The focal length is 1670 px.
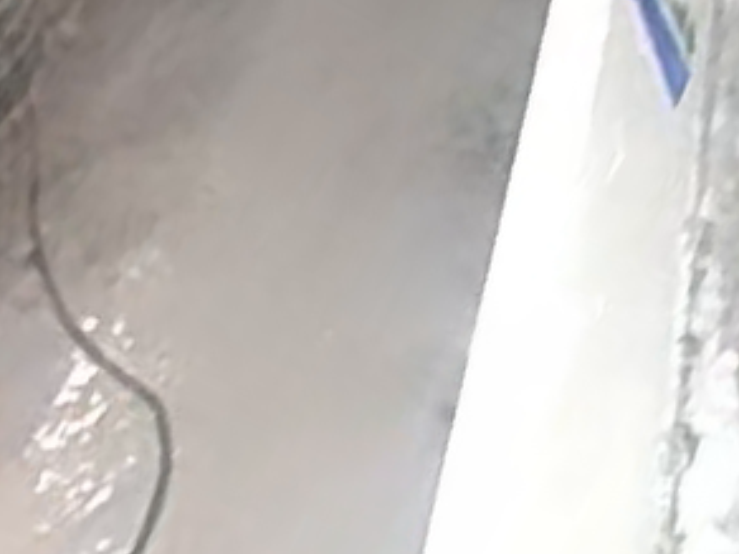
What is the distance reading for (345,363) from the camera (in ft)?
5.572

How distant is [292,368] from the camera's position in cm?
172.1

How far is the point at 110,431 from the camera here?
163.4 centimetres

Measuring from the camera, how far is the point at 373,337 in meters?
1.706

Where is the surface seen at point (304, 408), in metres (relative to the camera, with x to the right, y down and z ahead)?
(-0.064, 0.132, 1.687)

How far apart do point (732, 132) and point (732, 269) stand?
0.317 feet

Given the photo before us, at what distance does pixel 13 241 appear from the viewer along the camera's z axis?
1849 millimetres

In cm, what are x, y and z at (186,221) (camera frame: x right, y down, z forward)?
(-20.2, -6.0, 190.4)

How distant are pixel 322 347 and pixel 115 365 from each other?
0.676 ft

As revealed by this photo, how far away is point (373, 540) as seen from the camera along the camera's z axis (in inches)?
62.98

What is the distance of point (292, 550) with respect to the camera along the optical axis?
162.4 centimetres

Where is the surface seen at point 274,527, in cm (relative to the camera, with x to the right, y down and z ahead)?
(-9.3, 24.5, 163.9)

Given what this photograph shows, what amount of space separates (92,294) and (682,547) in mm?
1306

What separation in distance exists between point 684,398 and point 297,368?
1089mm

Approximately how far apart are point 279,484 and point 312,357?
142 millimetres

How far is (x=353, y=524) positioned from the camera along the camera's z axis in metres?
1.610

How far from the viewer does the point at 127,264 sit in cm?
185.3
